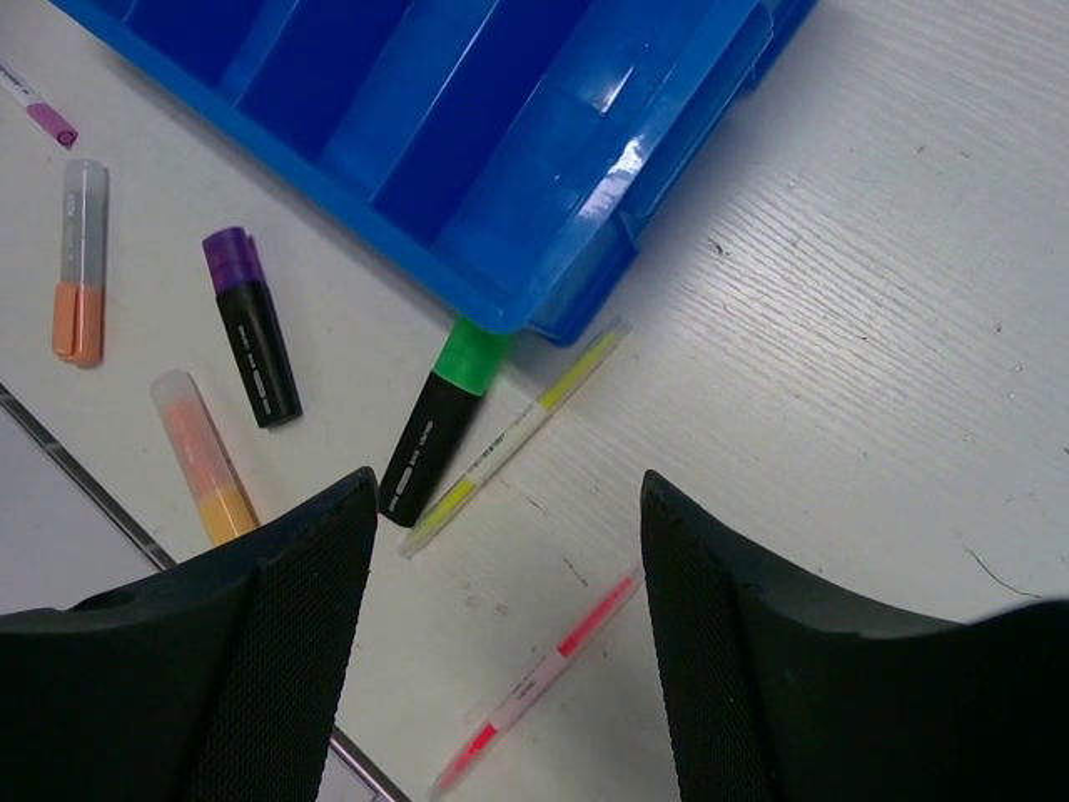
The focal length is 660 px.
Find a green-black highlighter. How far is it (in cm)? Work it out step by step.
Pixel: (470, 360)
Edges: (412, 409), (463, 435)
Size in the image = √((463 − 412)² + (435 − 409)²) = 57 px
Actual size ≈ 2.6 cm
Depth = focal length × actual size ÷ size in the image = 660 × 2.6 ÷ 57 = 30.1 cm
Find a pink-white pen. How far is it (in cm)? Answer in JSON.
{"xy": [39, 109], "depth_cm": 39.9}
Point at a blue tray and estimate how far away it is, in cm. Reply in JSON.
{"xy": [503, 142], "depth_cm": 30.1}
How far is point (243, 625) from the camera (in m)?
0.081
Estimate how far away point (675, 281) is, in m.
0.282
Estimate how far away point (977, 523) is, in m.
0.246
